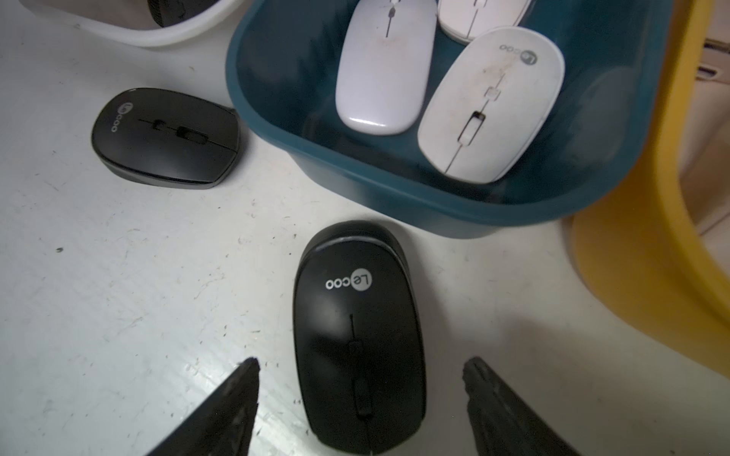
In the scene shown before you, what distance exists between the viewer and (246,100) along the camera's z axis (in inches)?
4.08

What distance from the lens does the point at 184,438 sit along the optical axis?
6.1 cm

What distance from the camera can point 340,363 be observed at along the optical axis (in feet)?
0.362

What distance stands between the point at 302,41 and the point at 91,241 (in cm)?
18.3

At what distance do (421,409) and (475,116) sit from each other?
135 mm

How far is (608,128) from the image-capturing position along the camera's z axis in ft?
0.304

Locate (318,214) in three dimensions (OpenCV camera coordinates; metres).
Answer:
(-0.027, -0.006, 0.159)

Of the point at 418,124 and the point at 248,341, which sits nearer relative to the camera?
the point at 248,341

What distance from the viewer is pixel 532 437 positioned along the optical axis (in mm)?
61

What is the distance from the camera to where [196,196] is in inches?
6.76

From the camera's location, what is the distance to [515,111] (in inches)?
5.23

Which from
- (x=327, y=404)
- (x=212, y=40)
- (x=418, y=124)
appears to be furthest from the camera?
(x=418, y=124)

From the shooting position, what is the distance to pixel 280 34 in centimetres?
13.3

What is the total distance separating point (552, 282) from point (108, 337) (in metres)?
0.251

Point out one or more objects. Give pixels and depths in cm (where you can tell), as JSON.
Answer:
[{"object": "table", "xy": [118, 296], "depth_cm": 15.6}, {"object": "blue bin", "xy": [395, 198]}]

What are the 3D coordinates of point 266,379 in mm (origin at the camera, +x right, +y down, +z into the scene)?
(-51, 76, 134)

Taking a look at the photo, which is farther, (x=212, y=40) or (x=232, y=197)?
(x=232, y=197)

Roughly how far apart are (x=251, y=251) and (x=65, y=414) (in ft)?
0.414
